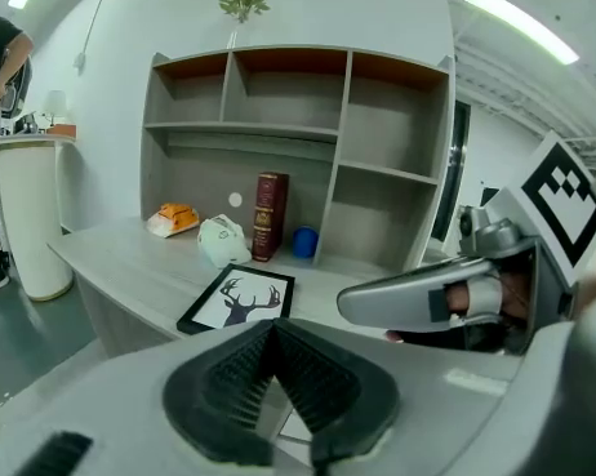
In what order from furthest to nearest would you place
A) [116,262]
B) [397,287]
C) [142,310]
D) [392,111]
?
1. [392,111]
2. [116,262]
3. [142,310]
4. [397,287]

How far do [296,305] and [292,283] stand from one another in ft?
0.177

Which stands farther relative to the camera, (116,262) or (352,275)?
(352,275)

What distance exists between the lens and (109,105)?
22.40 inches

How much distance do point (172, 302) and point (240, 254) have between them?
0.188m

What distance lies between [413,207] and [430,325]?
1.685 feet

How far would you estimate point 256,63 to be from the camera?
43.3 centimetres

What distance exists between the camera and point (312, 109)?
0.507 meters

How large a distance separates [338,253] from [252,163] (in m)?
0.399

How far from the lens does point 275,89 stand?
499mm

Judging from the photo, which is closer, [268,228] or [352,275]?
[268,228]

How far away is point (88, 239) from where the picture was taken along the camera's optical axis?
34.9cm

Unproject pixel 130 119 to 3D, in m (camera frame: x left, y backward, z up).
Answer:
(0.725, -0.582, 0.532)

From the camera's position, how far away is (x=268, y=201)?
436 mm

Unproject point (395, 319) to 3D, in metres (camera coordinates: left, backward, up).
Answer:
(-0.063, -0.116, -0.051)

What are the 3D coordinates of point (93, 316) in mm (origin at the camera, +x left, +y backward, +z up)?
(627, -391, -264)

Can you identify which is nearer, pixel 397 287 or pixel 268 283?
pixel 397 287

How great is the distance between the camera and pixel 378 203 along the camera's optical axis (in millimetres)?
563

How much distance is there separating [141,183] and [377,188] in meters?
0.762

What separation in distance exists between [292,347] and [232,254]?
35.1cm

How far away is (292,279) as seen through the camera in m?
0.410

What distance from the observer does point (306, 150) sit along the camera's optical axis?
53.5 centimetres

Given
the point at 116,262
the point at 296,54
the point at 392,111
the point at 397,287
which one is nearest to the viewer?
the point at 397,287
